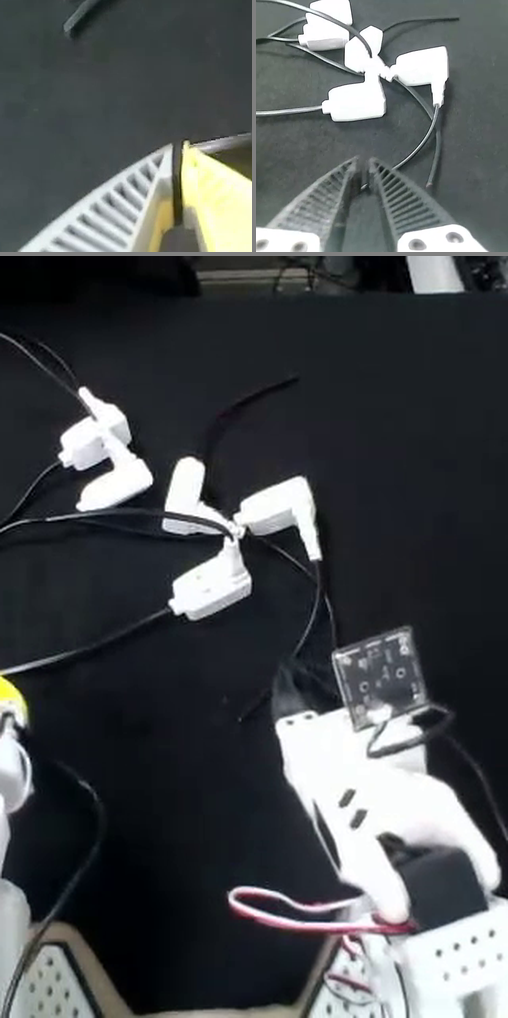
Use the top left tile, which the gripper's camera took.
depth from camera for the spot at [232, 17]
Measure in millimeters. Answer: 207
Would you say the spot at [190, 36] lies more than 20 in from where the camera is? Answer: no
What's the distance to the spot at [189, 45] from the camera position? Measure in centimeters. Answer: 20
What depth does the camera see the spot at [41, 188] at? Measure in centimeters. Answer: 19
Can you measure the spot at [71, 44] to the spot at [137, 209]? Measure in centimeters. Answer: 12
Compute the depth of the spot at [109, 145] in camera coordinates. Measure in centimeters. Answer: 19
